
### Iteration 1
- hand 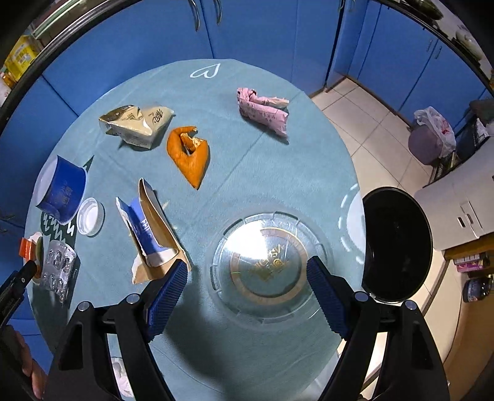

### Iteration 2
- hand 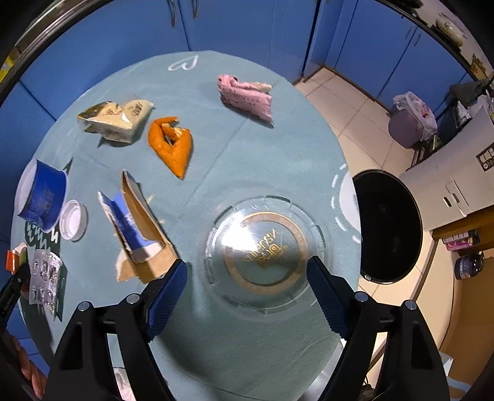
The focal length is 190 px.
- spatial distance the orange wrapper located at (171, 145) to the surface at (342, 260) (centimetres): 16.9
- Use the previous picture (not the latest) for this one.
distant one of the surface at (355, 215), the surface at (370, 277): surface at (370, 277)
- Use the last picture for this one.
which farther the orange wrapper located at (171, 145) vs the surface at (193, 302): orange wrapper located at (171, 145)
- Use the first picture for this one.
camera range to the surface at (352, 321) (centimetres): 5.9
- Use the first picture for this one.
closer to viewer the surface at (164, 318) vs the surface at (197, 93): surface at (164, 318)
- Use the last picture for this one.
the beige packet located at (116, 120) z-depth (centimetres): 13.8
